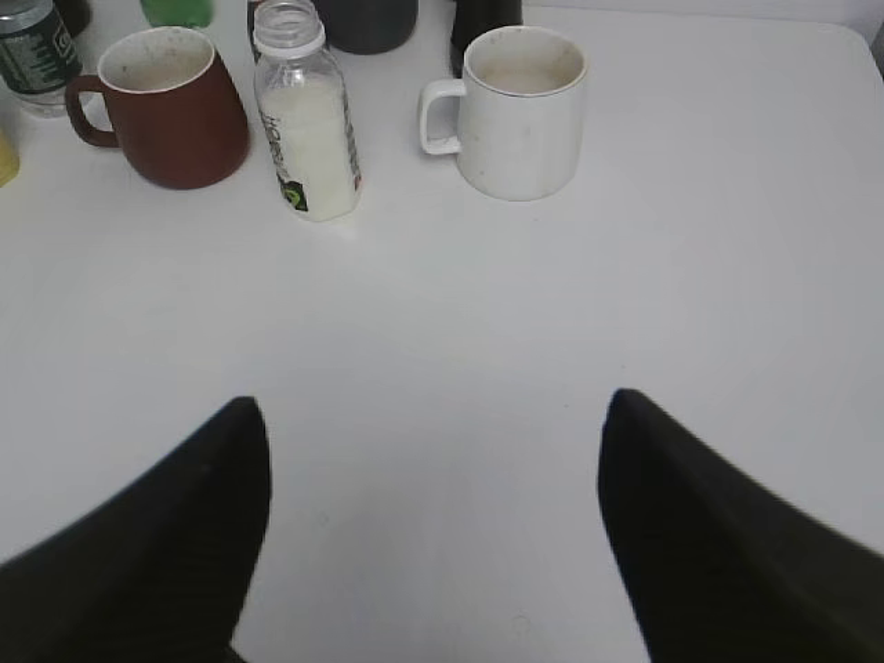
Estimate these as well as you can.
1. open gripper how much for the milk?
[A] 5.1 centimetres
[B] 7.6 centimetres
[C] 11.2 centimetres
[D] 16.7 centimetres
A
